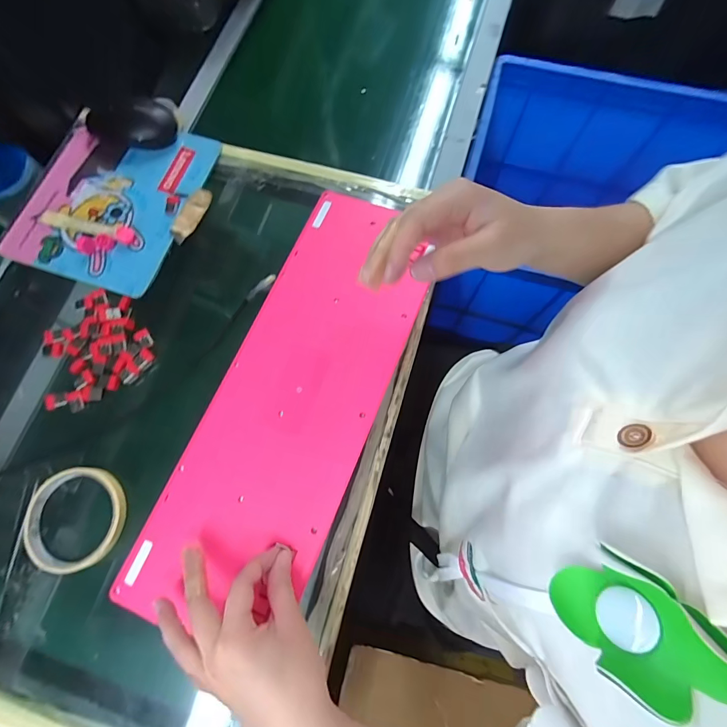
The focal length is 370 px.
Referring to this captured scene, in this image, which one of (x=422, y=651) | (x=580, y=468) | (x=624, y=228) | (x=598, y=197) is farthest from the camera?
(x=598, y=197)

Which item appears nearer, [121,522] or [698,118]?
[121,522]

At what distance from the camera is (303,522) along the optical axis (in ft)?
1.01

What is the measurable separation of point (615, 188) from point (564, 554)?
36.12 inches

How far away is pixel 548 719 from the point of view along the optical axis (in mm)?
192

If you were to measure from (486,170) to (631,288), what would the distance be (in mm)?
776

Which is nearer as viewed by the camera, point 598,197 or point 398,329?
point 398,329

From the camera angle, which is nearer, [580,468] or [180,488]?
[580,468]

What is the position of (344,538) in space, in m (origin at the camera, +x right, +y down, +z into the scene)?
(-0.017, 0.157, 0.335)

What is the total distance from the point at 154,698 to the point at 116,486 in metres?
0.18

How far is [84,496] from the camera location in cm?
35.9

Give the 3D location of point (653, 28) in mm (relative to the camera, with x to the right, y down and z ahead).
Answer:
(751, -867, 964)

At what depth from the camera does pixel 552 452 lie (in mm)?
231

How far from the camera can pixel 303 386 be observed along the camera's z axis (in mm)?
344

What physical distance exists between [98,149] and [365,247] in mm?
364

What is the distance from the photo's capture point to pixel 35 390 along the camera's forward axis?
0.49 m

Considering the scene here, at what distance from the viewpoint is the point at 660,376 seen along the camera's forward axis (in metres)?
0.19

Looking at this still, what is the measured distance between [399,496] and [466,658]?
21.3cm

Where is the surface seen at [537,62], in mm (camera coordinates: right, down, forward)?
(311, -537, 664)

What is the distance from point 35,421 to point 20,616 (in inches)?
6.77

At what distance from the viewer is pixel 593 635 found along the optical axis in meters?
0.17

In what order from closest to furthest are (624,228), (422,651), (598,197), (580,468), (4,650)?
(580,468) → (624,228) → (4,650) → (422,651) → (598,197)

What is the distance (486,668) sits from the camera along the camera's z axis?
1.537 feet
